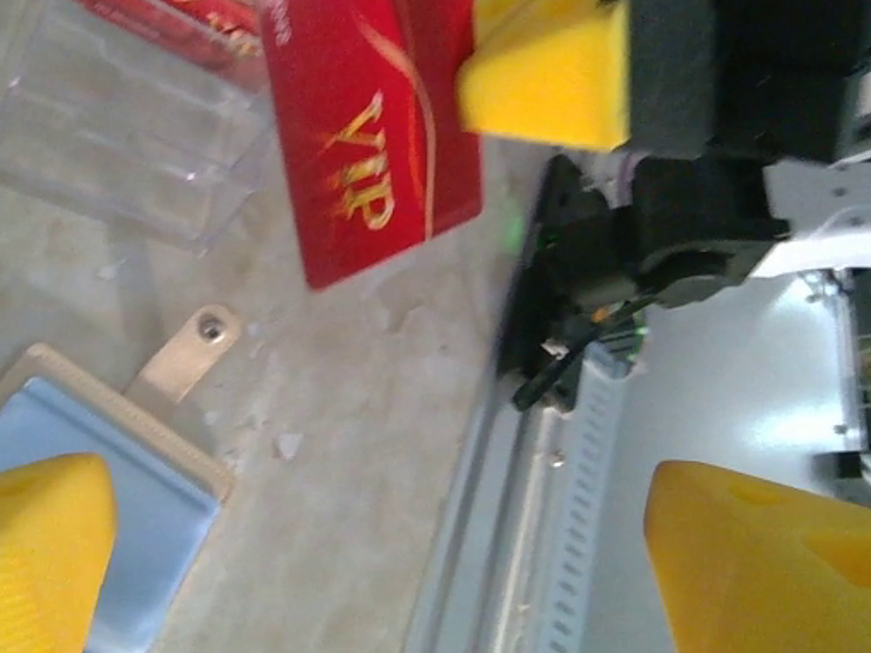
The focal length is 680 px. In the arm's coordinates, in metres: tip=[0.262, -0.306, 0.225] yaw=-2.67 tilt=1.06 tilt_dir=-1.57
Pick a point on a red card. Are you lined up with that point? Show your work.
Red card: pixel (360, 52)
Where the gripper would land if lowered straight down: (12, 529)
Error right in the image ≈ 0.002 m
Error up in the image ≈ 0.086 m
Image right, in the arm's axes = (cos(yaw), sin(yaw)) = (cos(-2.67), sin(-2.67)) = (-0.891, -0.454)
Image up, in the arm's axes = (-sin(yaw), cos(yaw)) = (0.454, -0.891)
Move = error right × image right + error up × image up = 0.002 × (-0.891, -0.454) + 0.086 × (0.454, -0.891) = (0.037, -0.078) m
Target = tip + move = (0.262, -0.306) + (0.037, -0.078) = (0.299, -0.384) m
Distance to move = √(0.037² + (-0.078)²) = 0.086 m
Lined up (within 0.02 m)? 0.086 ≥ 0.02, so no
